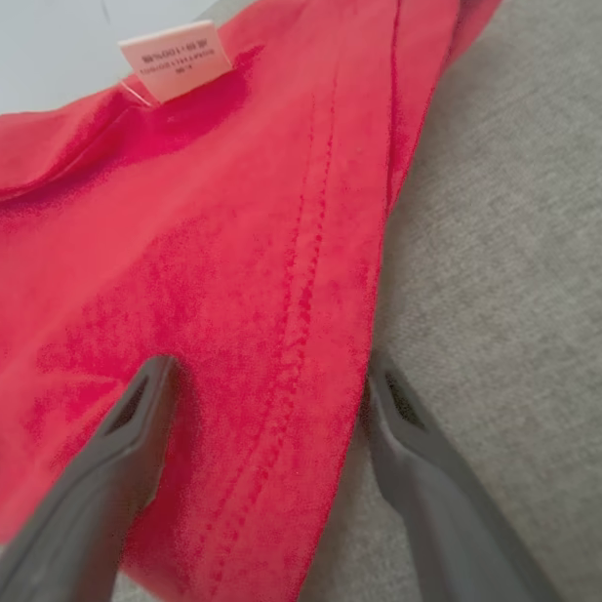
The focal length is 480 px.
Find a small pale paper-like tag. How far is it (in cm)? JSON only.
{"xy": [179, 58], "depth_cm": 12.9}
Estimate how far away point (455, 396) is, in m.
0.081
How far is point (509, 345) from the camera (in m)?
0.081
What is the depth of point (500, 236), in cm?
9.2
